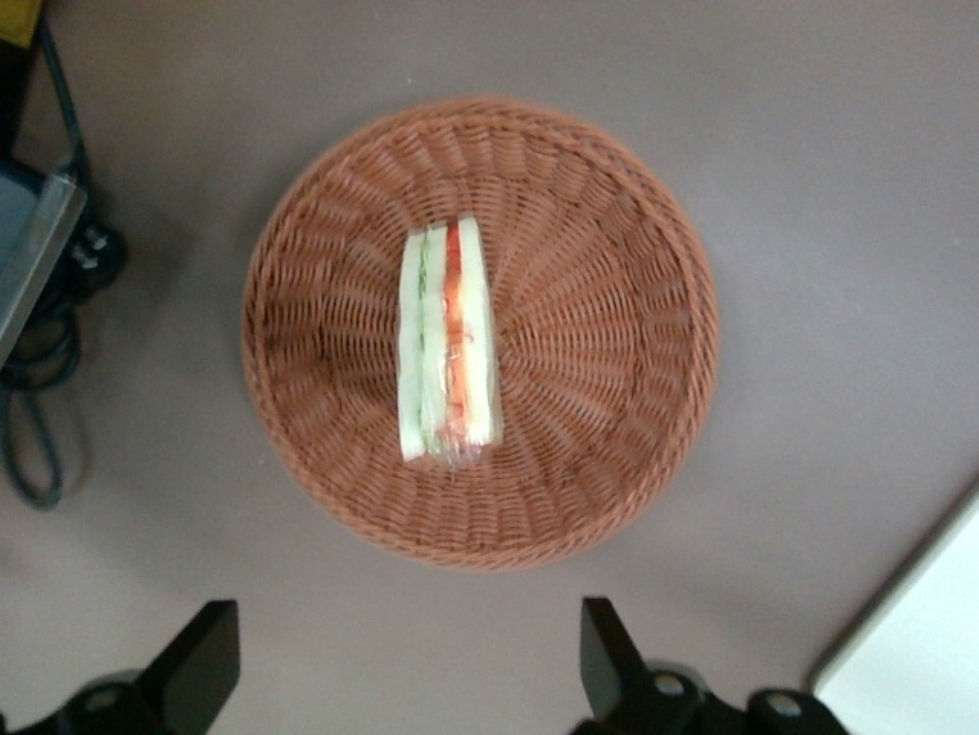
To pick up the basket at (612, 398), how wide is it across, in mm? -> Around 288 mm across.
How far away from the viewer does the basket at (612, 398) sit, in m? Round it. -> 0.41 m from the camera.
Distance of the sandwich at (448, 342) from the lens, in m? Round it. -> That's 0.32 m.
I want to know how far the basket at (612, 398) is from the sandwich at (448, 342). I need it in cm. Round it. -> That's roughly 14 cm.
